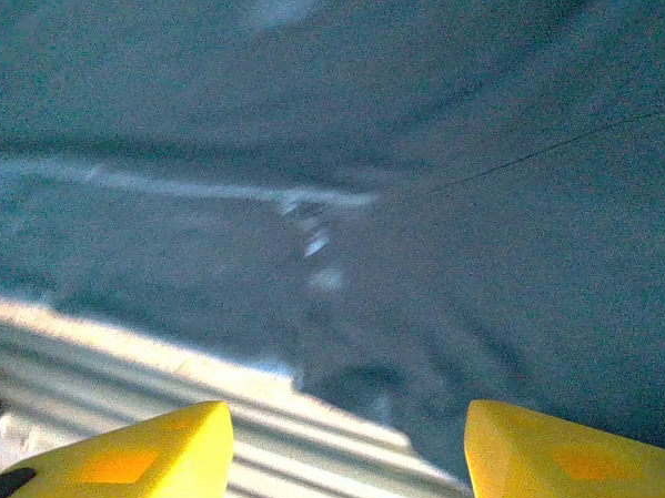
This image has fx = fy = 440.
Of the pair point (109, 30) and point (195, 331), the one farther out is point (195, 331).
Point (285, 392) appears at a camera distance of two hundred thirty-seven millimetres.
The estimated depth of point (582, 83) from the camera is one hundred forty-one millimetres.
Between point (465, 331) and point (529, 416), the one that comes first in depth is point (529, 416).
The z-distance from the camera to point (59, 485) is sixty millimetres.
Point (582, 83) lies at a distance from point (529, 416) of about one hundred fourteen millimetres.
